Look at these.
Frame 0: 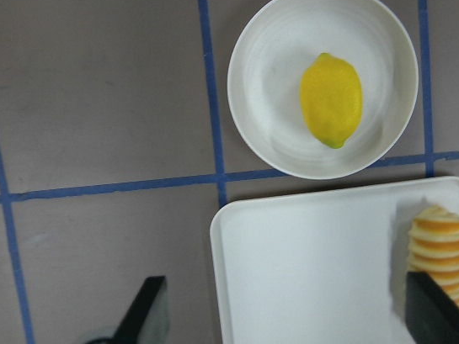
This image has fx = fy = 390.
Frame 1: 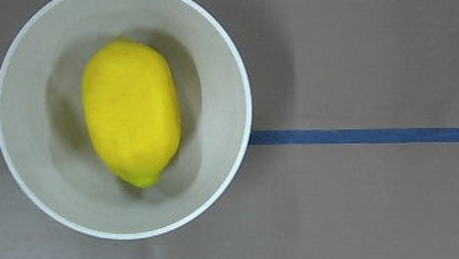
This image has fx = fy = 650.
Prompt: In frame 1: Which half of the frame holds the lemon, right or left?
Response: left

